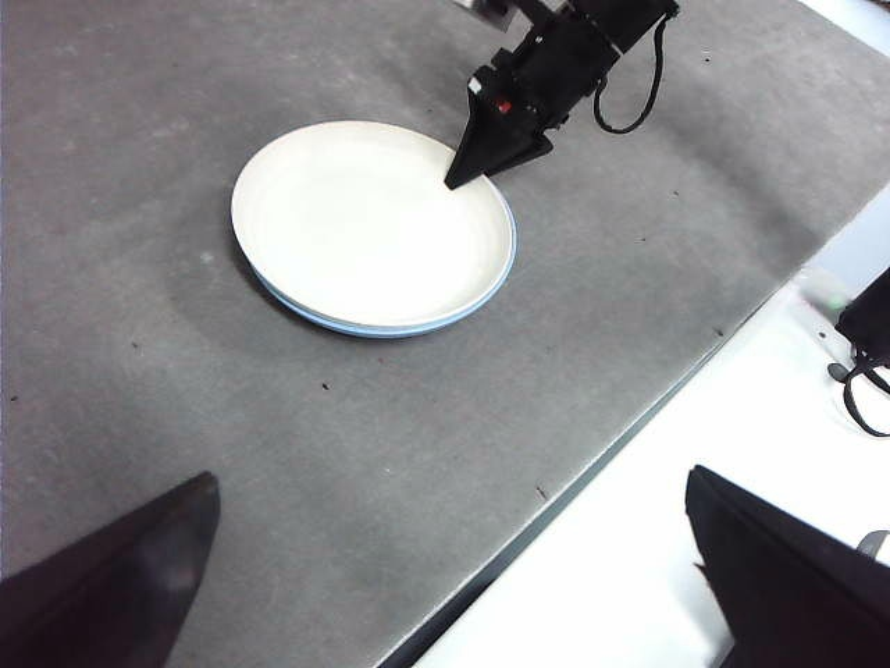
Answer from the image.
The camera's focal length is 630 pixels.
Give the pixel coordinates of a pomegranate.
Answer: can't see any pomegranate
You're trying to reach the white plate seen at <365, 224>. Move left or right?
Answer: left
